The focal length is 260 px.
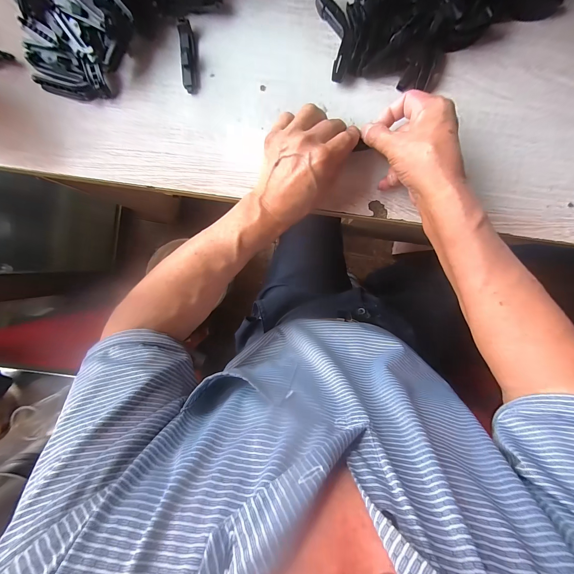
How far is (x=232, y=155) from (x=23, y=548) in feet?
1.233

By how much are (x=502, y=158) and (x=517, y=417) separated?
0.296 m

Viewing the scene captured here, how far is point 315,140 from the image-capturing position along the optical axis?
0.263m

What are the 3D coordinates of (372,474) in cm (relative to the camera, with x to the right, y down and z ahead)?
(5.8, 12.8, 17.9)

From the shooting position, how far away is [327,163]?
0.876 feet

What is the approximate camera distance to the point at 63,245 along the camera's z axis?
1112 mm

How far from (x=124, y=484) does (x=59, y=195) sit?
1299mm

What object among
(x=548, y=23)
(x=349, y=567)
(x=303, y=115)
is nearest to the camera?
(x=349, y=567)

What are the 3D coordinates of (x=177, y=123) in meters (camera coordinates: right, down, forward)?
(-0.139, -0.208, 0.334)

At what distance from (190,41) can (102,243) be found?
1195mm

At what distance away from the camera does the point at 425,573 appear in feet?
0.416

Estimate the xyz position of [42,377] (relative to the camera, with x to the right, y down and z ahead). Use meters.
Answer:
(-0.445, 0.164, 0.478)

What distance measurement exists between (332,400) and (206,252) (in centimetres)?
20.5

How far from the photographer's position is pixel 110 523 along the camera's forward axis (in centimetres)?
15.8

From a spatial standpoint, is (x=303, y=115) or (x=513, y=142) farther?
(x=513, y=142)

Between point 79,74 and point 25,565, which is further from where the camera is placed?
point 79,74

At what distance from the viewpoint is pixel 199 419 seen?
0.252 metres

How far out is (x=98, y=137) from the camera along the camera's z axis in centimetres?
33.5

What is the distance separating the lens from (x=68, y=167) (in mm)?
334

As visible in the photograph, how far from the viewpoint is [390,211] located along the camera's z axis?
1.102 ft

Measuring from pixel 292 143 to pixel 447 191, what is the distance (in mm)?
156

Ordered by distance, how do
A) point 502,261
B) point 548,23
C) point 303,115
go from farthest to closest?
point 548,23 > point 303,115 > point 502,261
